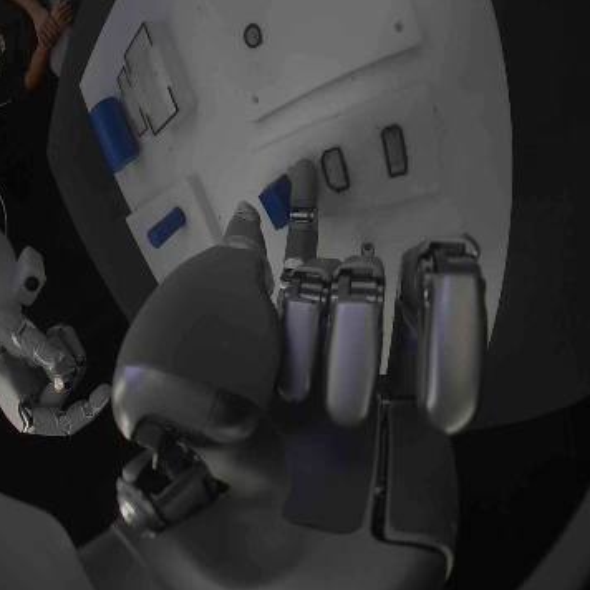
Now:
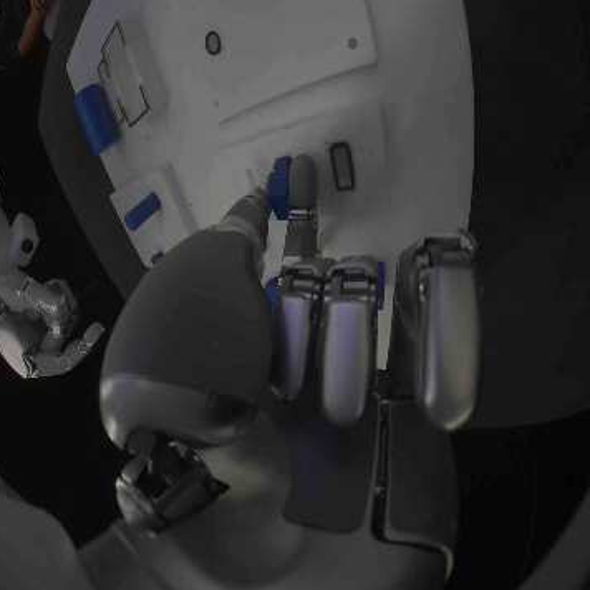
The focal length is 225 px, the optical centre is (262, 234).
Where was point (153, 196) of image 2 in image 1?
[177, 210]
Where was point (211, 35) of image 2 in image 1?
[251, 27]
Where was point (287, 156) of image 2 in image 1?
[336, 147]
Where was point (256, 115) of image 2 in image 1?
[298, 108]
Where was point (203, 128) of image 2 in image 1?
[237, 129]
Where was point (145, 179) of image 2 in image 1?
[168, 193]
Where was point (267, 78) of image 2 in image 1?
[313, 66]
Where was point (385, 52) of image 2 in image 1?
[426, 35]
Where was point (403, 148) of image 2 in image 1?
[449, 128]
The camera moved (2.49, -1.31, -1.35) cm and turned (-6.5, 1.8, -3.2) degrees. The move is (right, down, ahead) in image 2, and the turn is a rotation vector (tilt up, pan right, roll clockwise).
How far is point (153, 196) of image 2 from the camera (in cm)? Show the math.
Match in image 1: (177, 210)
Lens distortion: too large to triangulate
Depth ≈ 19.7 cm
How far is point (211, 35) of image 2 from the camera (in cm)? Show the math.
Match in image 1: (251, 27)
Lens distortion: too large to triangulate
Depth ≈ 11.0 cm
